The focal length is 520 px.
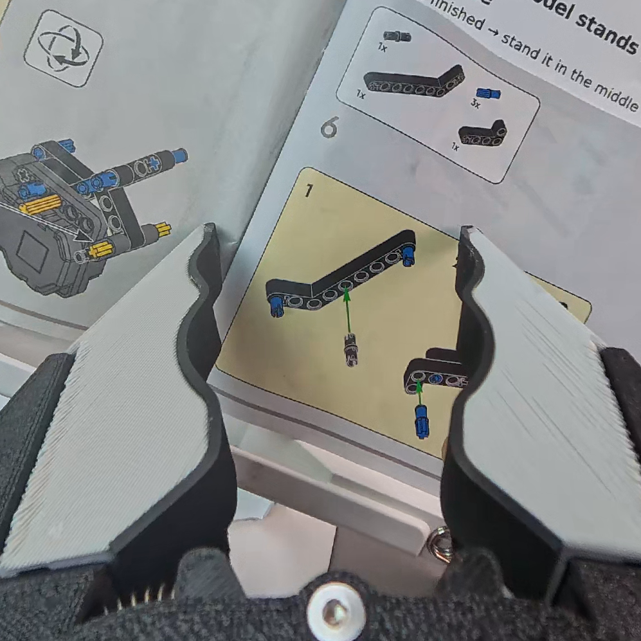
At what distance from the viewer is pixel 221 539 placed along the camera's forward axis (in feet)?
0.27

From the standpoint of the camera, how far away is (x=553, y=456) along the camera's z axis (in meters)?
0.07

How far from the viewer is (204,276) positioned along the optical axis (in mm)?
117

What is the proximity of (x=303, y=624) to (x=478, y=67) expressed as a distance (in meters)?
0.14

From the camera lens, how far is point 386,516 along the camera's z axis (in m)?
0.16

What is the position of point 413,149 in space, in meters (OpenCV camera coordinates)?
(0.027, -0.049, 0.142)

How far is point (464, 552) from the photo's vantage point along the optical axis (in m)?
0.06

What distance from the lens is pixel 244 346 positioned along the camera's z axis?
154 millimetres

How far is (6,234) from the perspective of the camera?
14.2 cm

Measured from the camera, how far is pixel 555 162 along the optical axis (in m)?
0.15

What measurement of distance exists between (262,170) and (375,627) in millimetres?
115

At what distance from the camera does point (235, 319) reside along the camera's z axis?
0.15 m

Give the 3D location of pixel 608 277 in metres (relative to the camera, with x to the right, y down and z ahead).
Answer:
(0.091, -0.014, 0.157)

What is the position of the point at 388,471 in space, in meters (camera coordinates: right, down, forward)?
(0.022, 0.046, 0.164)
